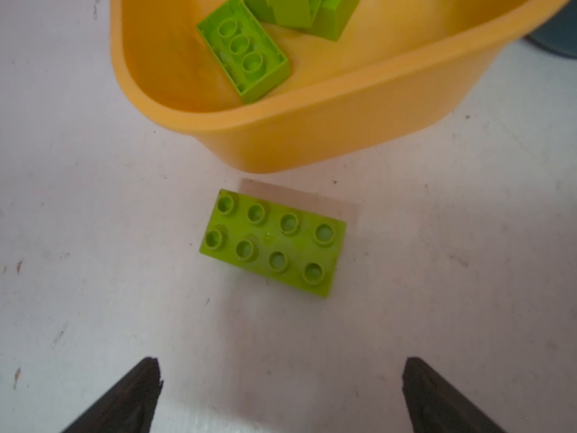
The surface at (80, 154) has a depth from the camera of 7.1 in.
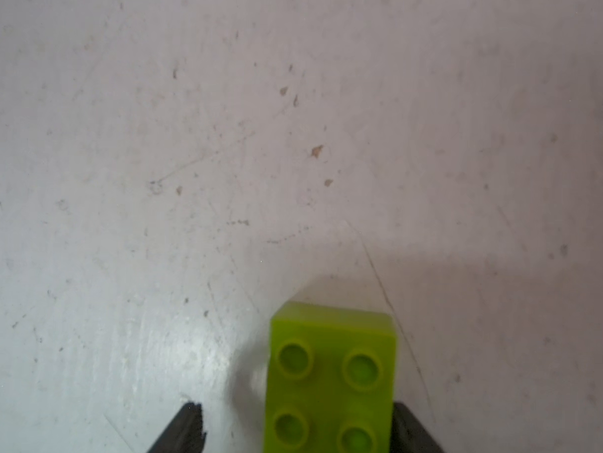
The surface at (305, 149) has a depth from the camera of 4.0 in.
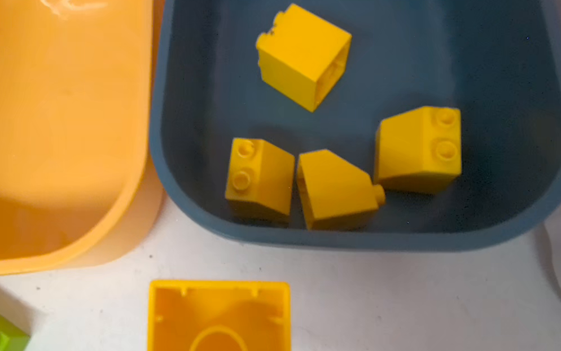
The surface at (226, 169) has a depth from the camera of 8.7 in.
